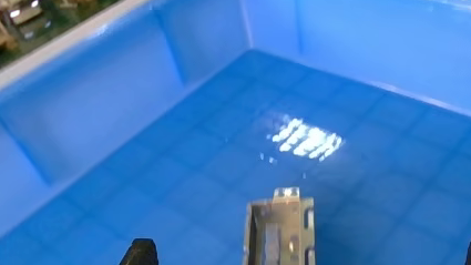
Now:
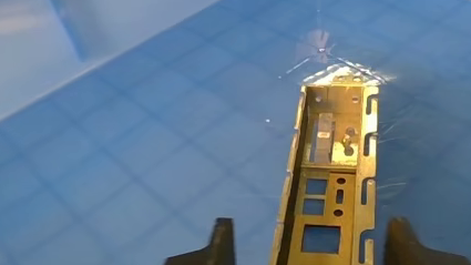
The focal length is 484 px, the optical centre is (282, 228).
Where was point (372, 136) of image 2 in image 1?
[311, 251]
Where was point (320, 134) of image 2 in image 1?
[268, 244]
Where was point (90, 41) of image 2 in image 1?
[53, 167]
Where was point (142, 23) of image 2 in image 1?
[99, 144]
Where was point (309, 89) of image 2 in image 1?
[254, 207]
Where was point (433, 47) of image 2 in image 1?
[360, 143]
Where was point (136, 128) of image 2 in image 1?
[104, 249]
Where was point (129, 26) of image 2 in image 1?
[87, 149]
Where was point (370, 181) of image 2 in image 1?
out of view
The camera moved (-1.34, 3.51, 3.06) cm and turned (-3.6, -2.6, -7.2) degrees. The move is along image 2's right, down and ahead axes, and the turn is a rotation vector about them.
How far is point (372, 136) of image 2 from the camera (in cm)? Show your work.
Match in image 1: (311, 251)
Lens distortion: small
Corrected for the turn = (311, 251) rotated by (3.6, 2.6, 7.2) degrees = (332, 226)
Disparity in y = 226 - 136 = 90 px
Pixels from centre = 226 - 228 = -2 px
Depth = (focal length × move down - pixels from centre × move ahead) / disparity = (484 × 3.51 - (-2) × 3.06) / 90 = (1698.84 - (-6.12)) / 90 = 1704.96 / 90 = 18.9 cm
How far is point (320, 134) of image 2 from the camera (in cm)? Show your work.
Match in image 1: (268, 244)
Lens distortion: small
Corrected for the turn = (268, 244) rotated by (3.6, 2.6, 7.2) degrees = (290, 213)
Disparity in y = 213 - 134 = 79 px
Pixels from centre = 213 - 228 = -15 px
Depth = (focal length × move down - pixels from centre × move ahead) / disparity = (484 × 3.51 - (-15) × 3.06) / 79 = (1698.84 - (-45.9)) / 79 = 1744.74 / 79 = 22.1 cm
